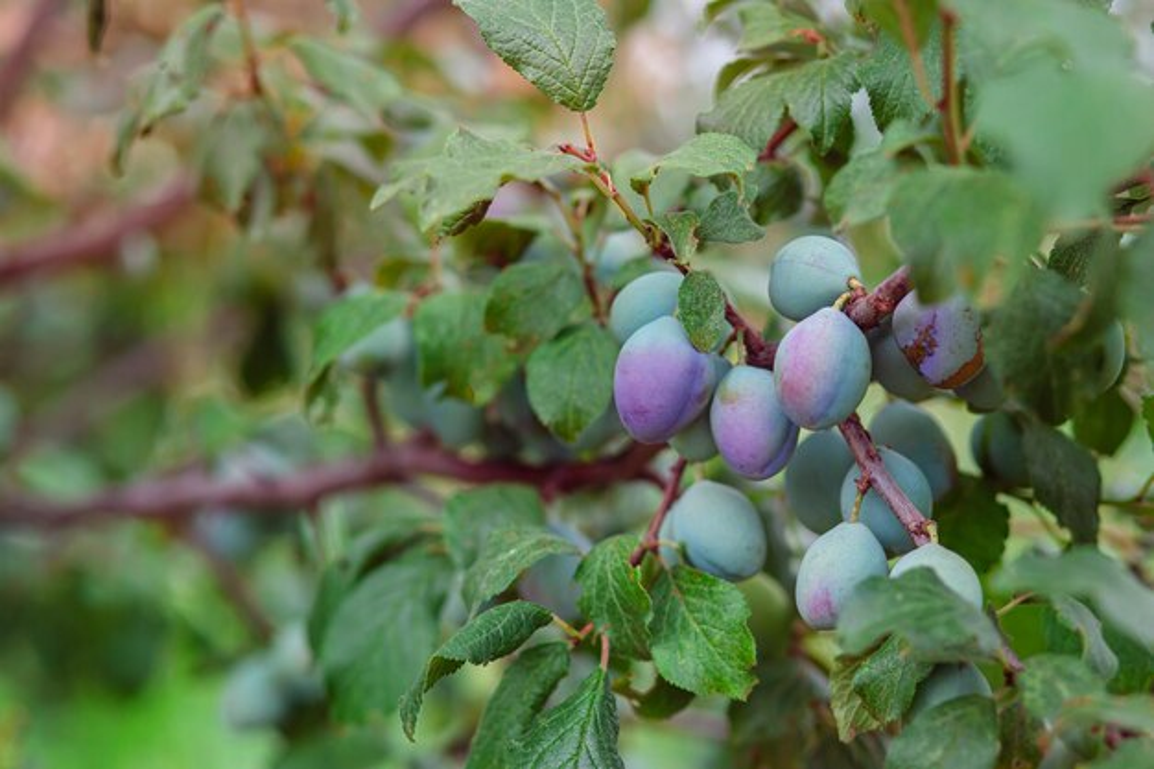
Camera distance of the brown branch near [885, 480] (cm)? About 55.0 cm from the camera.
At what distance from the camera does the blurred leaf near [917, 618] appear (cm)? Around 48.5 cm.
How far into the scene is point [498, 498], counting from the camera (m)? Estimated at 0.714 m.
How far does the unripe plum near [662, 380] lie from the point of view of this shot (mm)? Roughly 565 mm.
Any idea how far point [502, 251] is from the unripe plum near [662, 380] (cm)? 18.1 cm or so.
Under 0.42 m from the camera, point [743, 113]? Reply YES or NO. NO
